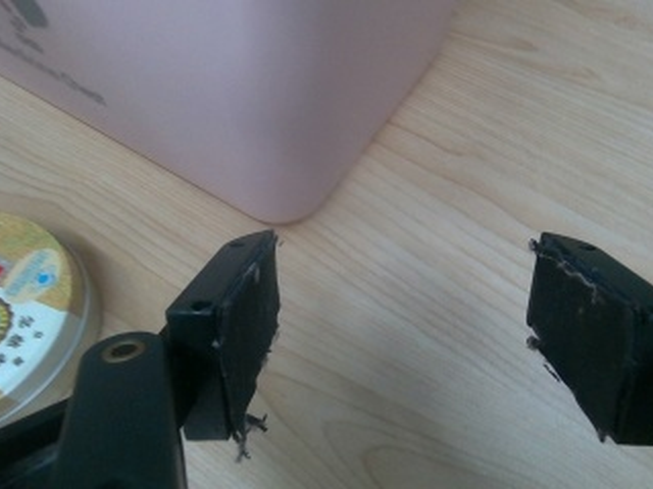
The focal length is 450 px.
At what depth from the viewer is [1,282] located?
0.467 ft

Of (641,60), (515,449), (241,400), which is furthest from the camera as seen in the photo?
(641,60)

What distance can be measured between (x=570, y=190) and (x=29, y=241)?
0.685 ft

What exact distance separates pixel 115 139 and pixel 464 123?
6.14 inches

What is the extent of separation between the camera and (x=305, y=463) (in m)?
0.138

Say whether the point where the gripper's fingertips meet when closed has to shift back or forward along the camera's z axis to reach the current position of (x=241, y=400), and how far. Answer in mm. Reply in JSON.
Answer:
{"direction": "back", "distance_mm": 31}

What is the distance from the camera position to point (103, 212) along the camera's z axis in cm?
18.1

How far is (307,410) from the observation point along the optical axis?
14.6 centimetres

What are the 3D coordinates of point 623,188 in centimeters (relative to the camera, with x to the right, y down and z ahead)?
(13.5, -2.6, 19.1)

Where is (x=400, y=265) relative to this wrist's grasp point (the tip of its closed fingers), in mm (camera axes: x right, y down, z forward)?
(12, 2, 59)

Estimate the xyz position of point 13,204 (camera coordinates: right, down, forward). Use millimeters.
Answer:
(-122, -16, 183)

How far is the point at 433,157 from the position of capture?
0.645ft

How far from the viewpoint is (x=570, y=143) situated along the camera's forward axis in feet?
0.665

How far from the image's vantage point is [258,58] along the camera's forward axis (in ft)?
0.353

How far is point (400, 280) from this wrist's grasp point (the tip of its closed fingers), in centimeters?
5.8

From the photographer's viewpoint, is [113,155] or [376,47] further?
[113,155]

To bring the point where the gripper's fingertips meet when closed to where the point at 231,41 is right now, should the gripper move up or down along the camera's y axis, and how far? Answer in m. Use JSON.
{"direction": "up", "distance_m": 0.054}

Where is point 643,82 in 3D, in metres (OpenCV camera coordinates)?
(0.171, -0.088, 0.225)

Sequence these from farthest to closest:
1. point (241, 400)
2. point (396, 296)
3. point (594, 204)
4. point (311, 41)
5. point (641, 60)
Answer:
point (641, 60)
point (594, 204)
point (396, 296)
point (311, 41)
point (241, 400)

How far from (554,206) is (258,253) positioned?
0.483ft

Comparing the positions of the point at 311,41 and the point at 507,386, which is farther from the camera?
the point at 507,386

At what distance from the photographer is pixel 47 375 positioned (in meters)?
0.134

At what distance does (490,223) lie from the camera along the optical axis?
181 millimetres

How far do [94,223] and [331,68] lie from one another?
4.45 inches

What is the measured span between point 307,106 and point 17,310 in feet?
0.344

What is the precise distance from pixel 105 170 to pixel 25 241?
52mm

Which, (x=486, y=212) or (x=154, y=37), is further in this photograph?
(x=486, y=212)
